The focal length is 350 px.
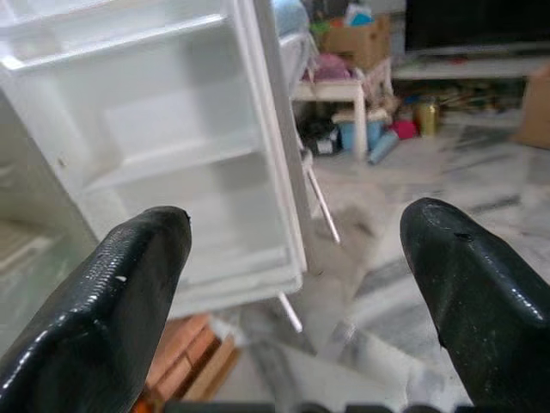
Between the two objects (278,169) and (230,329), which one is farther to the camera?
(230,329)

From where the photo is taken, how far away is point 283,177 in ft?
2.029

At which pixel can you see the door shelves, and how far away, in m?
(185, 155), 0.628 m

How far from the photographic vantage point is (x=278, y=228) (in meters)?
0.745

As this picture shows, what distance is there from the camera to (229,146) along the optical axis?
0.617 metres

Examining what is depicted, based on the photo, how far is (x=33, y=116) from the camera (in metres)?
0.526

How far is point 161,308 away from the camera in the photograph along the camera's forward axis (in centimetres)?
8.0

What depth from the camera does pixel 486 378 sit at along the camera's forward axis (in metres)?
0.067

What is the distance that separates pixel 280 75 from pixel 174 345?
2.194ft

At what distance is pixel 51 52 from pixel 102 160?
0.644ft

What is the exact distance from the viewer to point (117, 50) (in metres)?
0.529

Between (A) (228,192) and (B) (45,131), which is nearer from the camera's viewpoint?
(B) (45,131)

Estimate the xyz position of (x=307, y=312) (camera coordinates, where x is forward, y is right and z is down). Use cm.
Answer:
(106.5, 9.8, 32.5)

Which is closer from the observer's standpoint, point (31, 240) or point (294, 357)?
point (31, 240)

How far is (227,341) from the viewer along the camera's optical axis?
0.971 m

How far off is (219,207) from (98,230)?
0.754 ft

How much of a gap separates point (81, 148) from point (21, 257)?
0.308 metres

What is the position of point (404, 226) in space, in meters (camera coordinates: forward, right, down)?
(0.101, 0.037, 0.006)
